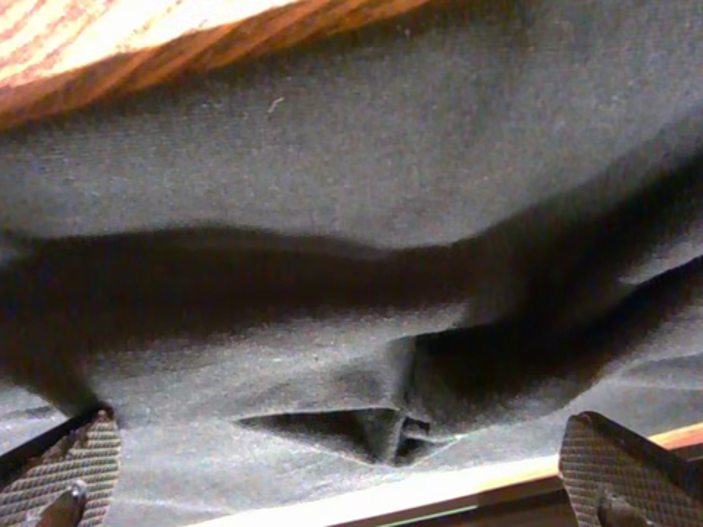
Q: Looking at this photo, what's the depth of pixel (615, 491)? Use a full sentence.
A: The estimated depth of pixel (615, 491) from the camera is 3 in.
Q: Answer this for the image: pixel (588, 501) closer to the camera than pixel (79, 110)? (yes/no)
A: no
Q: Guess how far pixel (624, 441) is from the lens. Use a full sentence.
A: Pixel (624, 441) sits 3 in from the camera.
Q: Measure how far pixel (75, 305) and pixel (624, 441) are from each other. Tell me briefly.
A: Straight-line distance, pixel (75, 305) to pixel (624, 441): 4 in.
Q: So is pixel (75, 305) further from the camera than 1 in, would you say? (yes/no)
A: yes
